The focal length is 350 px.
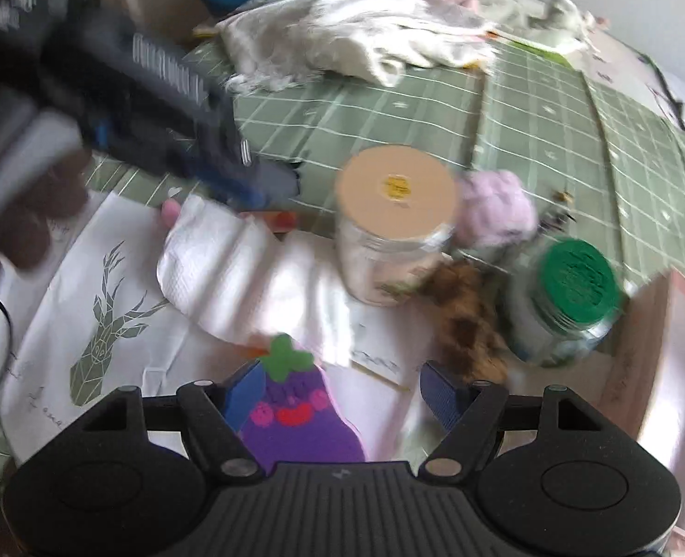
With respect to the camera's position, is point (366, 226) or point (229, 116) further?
point (366, 226)

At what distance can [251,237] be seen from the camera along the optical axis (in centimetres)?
29.1

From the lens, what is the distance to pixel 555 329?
19.0 centimetres

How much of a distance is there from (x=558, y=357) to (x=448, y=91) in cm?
34.3

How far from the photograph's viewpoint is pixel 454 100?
1.223 ft

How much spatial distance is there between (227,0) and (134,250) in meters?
1.10

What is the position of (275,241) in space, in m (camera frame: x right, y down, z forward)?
(-0.057, -0.032, 0.292)

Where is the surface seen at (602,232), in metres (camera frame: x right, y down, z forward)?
(0.270, -0.049, 0.282)

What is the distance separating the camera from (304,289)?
273mm

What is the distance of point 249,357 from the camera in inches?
9.70

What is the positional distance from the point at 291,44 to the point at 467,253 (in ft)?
1.10

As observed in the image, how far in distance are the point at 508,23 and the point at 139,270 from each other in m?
0.74

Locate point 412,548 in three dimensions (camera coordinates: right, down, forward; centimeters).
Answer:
(1.0, 3.7, 3.6)

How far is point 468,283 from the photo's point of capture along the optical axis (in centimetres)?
22.8

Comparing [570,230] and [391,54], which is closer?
[570,230]

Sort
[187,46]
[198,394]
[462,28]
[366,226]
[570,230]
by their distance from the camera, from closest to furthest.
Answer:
[198,394]
[366,226]
[570,230]
[462,28]
[187,46]

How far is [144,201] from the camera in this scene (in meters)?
0.33

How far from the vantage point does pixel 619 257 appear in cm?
26.8

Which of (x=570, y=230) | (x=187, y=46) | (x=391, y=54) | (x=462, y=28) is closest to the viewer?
(x=570, y=230)

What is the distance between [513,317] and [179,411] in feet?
0.71

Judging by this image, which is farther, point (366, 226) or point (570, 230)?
point (570, 230)

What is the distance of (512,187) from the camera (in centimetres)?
24.6

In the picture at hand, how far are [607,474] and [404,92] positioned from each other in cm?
43.3
